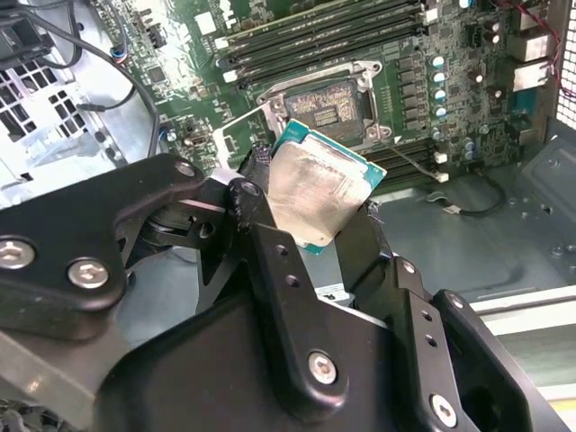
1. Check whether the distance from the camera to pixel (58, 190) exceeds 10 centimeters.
nope
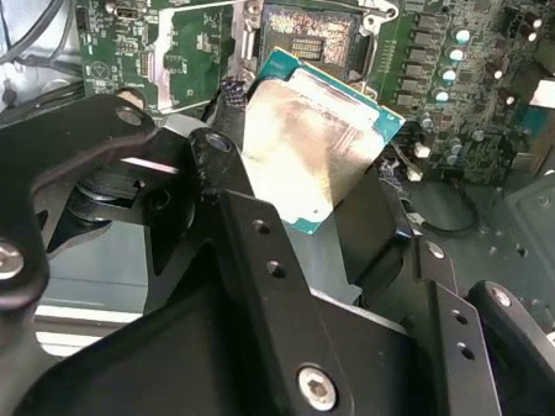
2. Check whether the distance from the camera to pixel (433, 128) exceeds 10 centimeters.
yep
